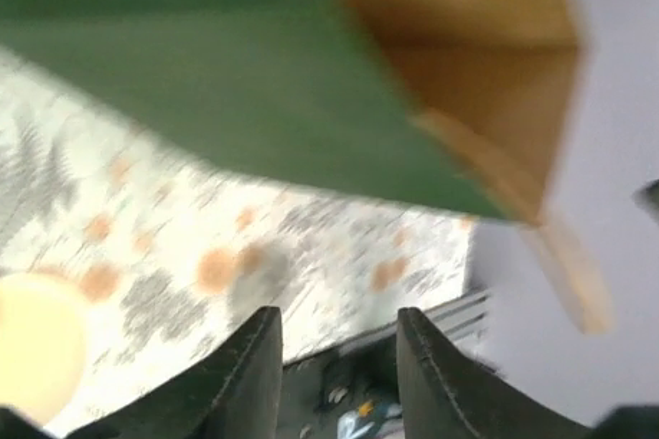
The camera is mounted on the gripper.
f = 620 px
Ignoring left-right and up-down, how far ahead of the fingers along the tool axis is the bag at <319, 23>?
Answer: 8.5 cm.
Relative to my fingertips, how far to the side is the bag at <319, 23>?
Answer: Left by 0.7 cm.
